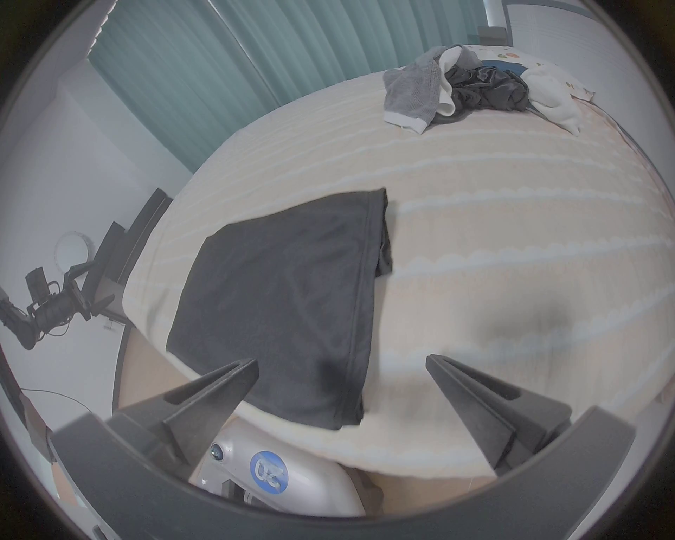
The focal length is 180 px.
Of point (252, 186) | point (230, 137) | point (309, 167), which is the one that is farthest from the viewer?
point (230, 137)

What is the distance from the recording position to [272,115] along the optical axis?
858mm

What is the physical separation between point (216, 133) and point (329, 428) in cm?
242.7

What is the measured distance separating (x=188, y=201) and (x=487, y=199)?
0.931m

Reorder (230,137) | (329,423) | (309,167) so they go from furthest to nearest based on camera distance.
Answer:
(230,137), (309,167), (329,423)

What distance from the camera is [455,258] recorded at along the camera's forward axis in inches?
5.60

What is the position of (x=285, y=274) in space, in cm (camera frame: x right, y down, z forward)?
(-5.1, 0.4, 17.4)

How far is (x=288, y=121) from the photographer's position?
0.576 metres

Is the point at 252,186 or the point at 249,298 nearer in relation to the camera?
the point at 249,298

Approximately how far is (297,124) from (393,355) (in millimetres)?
680

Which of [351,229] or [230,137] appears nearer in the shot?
[351,229]

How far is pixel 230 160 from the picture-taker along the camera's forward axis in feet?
1.994

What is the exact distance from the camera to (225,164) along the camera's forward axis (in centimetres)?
61.3

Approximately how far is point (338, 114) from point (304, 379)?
599mm

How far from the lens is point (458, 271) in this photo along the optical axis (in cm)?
13.6

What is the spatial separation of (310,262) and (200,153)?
8.559 ft

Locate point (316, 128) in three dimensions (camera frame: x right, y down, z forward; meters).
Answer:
(-0.055, -0.376, 0.407)

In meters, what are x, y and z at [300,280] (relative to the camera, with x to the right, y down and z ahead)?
(-0.033, 0.009, 0.165)

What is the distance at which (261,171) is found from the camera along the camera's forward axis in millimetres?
391

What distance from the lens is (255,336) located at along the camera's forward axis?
15.6 centimetres

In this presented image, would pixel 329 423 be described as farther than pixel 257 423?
No

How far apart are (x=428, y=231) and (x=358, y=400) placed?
0.514 feet

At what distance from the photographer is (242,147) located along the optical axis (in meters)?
0.643
